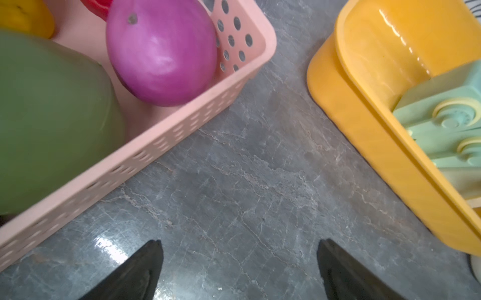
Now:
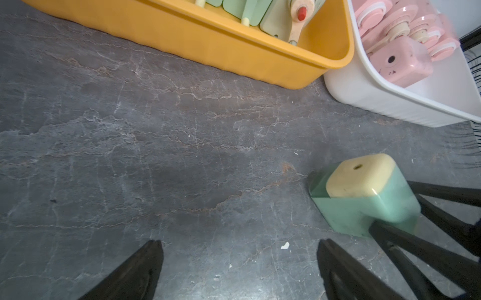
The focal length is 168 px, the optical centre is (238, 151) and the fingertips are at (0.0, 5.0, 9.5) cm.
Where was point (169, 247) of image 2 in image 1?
out of view
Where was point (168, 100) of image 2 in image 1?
[346, 191]
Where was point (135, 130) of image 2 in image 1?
[319, 201]
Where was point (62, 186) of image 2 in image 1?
[270, 213]
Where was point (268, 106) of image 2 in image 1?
[410, 240]
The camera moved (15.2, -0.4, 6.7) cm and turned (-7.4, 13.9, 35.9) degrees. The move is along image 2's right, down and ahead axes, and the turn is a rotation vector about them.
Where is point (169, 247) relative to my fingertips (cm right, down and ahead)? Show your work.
In image 1: out of view, so can't triangulate
Depth ≈ 14.6 cm
Right of the camera ≈ -6.1 cm
Down from the camera ≈ 7.8 cm
Offset = (right, down, depth) − fingertips = (-6.1, 7.8, 14.6) − (0.0, 5.0, 9.5) = (-6.1, 2.8, 5.1) cm
Between the fingers? no
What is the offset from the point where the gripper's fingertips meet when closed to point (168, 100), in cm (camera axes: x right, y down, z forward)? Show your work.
In image 1: (346, 191)
Lens distortion: small
With the camera's turn undone = (346, 191) rotated by (7.4, -13.9, -35.9) degrees = (294, 116)
Shift in x = 294 − 168 = 126 px
Pixels from centre = 294 − 238 = 56 px
Depth = (focal length × move right − pixels from centre × move ahead) ÷ shift = (168 × 15.2 − 56 × 6.7) ÷ 126 = (2553.6 − 375.2) ÷ 126 = 2178.4 ÷ 126 = 17.3 cm
Right of the camera ≈ -7.2 cm
Down from the camera ≈ -4.9 cm
Offset = (right, down, depth) − fingertips = (-7.2, -4.9, 17.3) − (0.0, 5.0, 9.5) = (-7.2, -9.9, 7.8) cm
Between the fingers? no
